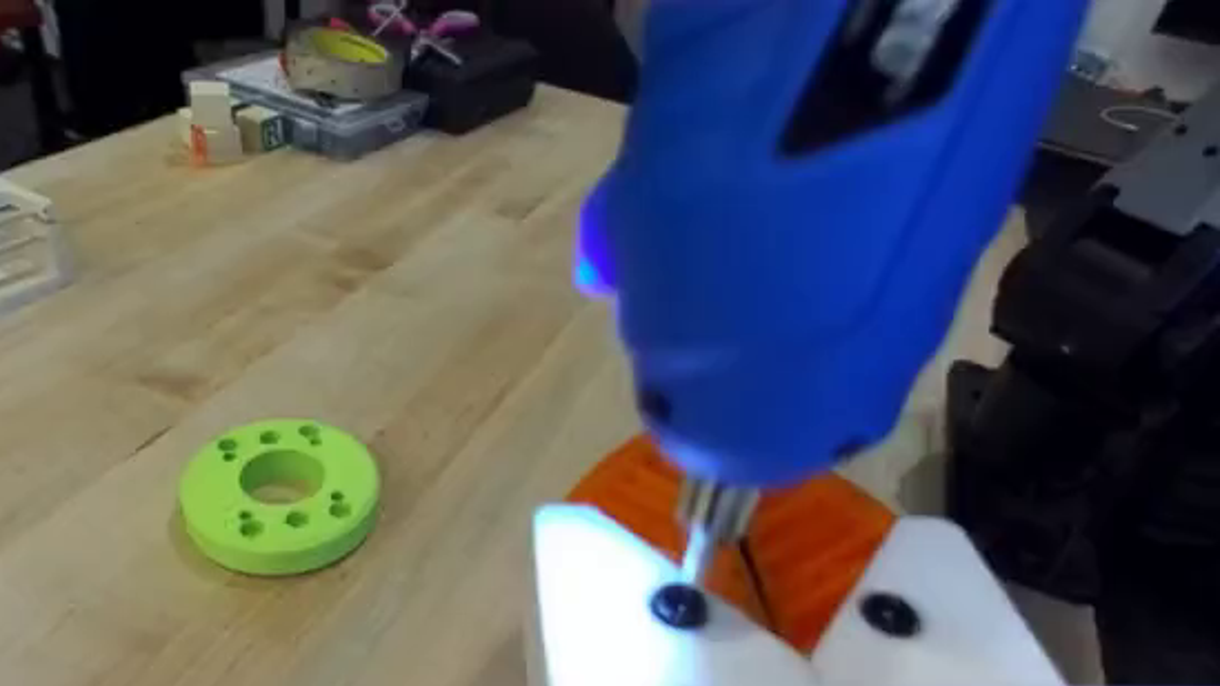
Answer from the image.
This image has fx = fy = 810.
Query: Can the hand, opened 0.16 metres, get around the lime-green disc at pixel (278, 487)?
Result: Yep
